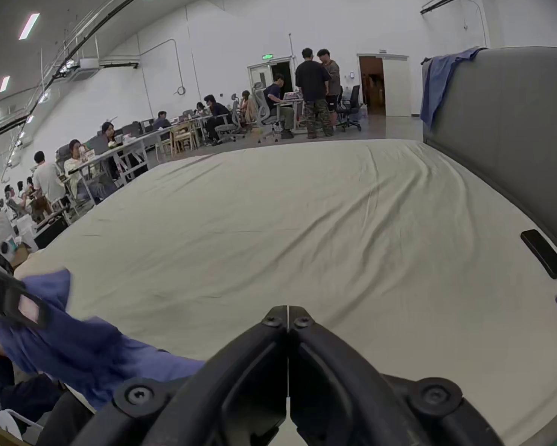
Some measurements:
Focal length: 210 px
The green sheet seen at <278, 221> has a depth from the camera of 55.9 centimeters.
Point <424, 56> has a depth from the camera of 433.5 centimeters.
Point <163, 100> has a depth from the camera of 672.1 centimeters.
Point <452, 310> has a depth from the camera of 24.6 centimeters.
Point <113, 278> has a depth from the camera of 44.6 centimeters.
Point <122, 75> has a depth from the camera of 613.5 centimeters.
